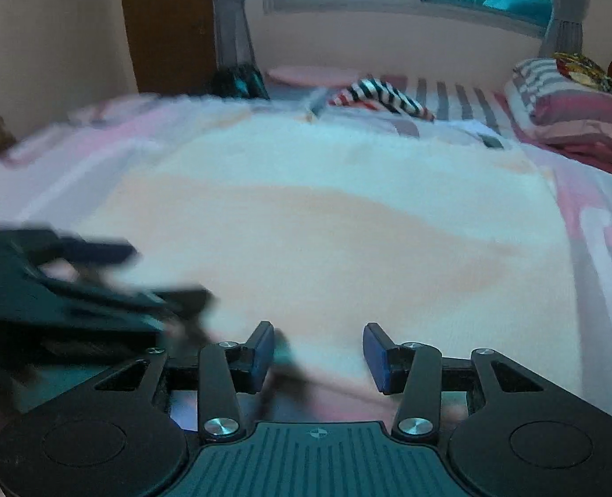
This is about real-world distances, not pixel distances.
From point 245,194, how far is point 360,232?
10.2 centimetres

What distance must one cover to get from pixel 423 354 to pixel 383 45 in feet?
6.165

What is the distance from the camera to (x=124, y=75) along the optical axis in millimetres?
2107

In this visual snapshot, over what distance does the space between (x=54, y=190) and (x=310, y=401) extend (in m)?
0.378

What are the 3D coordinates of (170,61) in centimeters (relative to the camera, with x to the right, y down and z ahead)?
(-96.1, -131.5, 192.9)

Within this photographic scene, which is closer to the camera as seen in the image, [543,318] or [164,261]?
[543,318]

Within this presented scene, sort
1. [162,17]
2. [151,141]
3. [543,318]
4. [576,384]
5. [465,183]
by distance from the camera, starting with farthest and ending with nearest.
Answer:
[162,17] > [151,141] > [465,183] > [543,318] > [576,384]

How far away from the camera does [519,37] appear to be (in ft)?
3.977

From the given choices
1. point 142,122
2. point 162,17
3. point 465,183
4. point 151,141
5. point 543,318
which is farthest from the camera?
point 162,17

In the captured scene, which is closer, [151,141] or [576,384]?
[576,384]

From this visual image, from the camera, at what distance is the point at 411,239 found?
21.5 cm

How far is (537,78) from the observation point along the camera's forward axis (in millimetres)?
1007

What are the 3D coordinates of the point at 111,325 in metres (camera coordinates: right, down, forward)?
(-0.076, 0.030, 0.111)

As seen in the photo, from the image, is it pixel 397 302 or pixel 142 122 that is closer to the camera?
pixel 397 302

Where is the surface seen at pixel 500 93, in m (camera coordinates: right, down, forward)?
(1.027, -0.827, 1.400)

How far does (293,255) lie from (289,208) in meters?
0.051

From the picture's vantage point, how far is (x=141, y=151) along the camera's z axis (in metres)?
0.356

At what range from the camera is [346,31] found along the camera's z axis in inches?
61.03

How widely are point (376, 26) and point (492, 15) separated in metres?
0.659

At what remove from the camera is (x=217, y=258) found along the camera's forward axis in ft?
0.694

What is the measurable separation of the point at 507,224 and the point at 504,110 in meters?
1.363

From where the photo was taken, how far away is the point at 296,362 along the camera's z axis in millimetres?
154

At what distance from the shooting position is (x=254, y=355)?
101 millimetres
